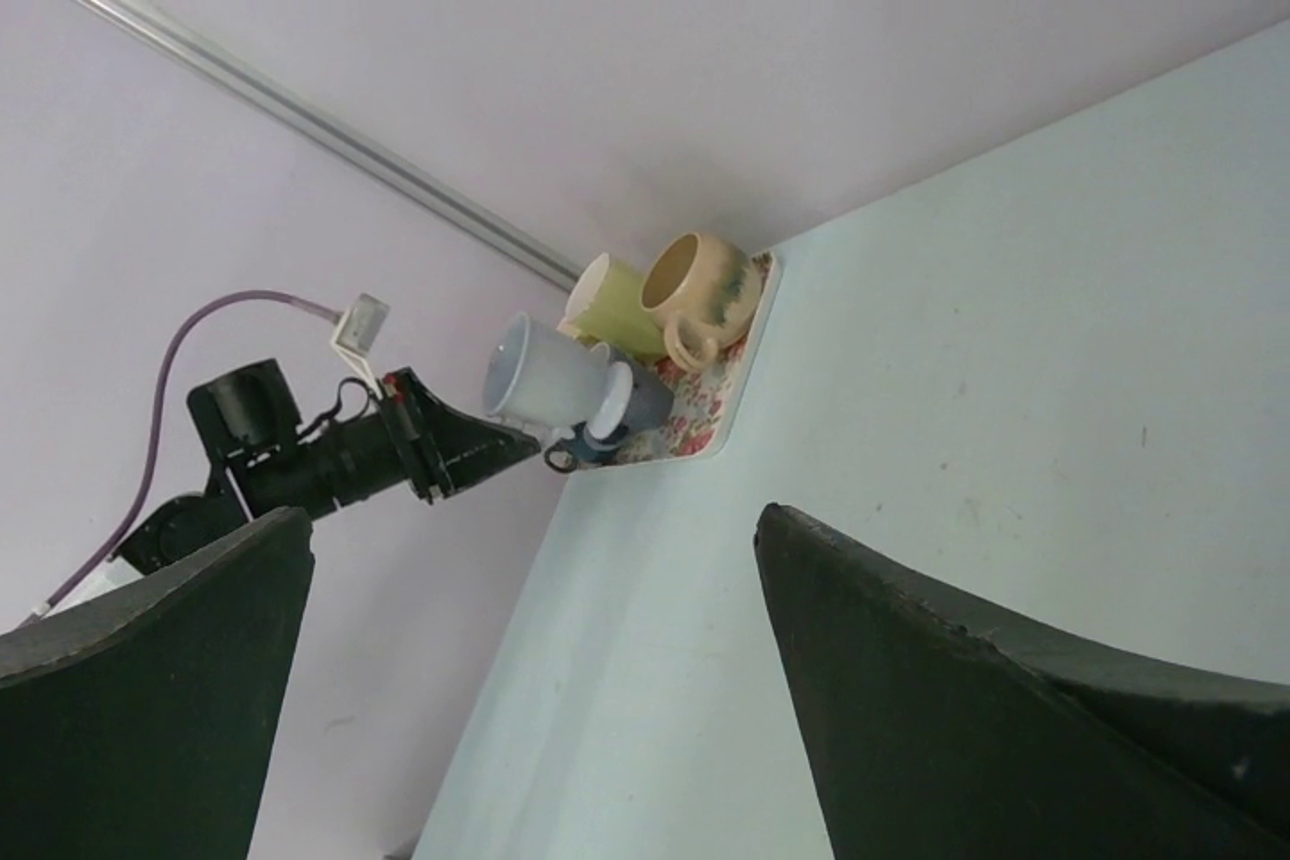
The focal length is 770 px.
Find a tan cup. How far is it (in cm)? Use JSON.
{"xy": [701, 291], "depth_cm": 67.2}
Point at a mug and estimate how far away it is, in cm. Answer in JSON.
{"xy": [606, 318], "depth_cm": 78.1}
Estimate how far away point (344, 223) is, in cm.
91.2
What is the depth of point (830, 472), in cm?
53.0
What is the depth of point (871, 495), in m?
0.49
